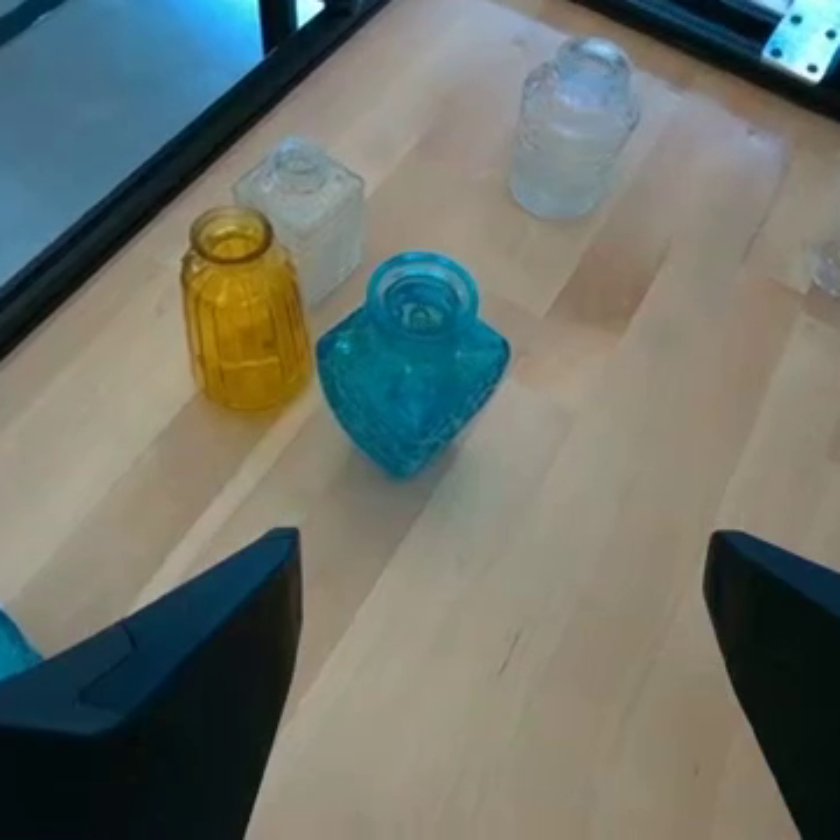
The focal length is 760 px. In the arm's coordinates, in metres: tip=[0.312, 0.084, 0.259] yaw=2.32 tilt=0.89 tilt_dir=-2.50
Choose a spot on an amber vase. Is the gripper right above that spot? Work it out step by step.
Amber vase: at (243, 302)
Where the gripper would land: (382, 771)
Gap right in the picture ≈ -0.076 m
Gap up in the picture ≈ 0.190 m
Picture right, in the arm's axes = (cos(yaw), sin(yaw)) = (cos(2.32), sin(2.32)) = (-0.681, 0.732)
Picture up, in the arm's axes = (-sin(yaw), cos(yaw)) = (-0.732, -0.681)
Move = gap right × picture right + gap up × picture up = -0.076 × (-0.681, 0.732) + 0.190 × (-0.732, -0.681) = (-0.087, -0.185) m
New position = tip + move = (0.312, 0.084) + (-0.087, -0.185) = (0.225, -0.101) m
Distance to move = √((-0.087)² + (-0.185)²) = 0.204 m
Lined up (within 0.02 m)? 0.204 ≥ 0.02, so no
